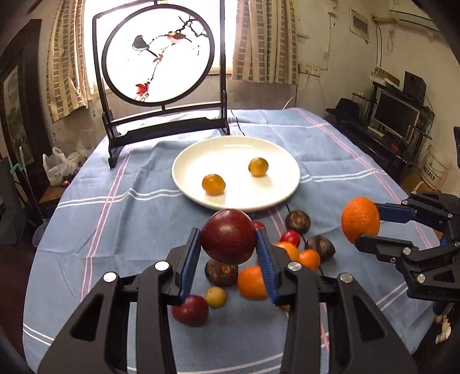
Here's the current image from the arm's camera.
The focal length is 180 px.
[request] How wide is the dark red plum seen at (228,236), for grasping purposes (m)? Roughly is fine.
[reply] Approx. 0.04 m.
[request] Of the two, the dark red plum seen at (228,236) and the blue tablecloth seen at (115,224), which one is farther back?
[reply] The blue tablecloth.
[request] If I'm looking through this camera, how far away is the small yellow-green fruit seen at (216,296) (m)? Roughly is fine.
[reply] Approx. 0.17 m.
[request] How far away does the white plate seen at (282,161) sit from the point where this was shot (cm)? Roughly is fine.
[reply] Approx. 38 cm.
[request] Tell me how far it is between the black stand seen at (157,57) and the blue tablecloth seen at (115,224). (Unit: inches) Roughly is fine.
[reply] Approx. 16 in.
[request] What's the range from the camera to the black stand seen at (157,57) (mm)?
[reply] Approx. 332 mm.
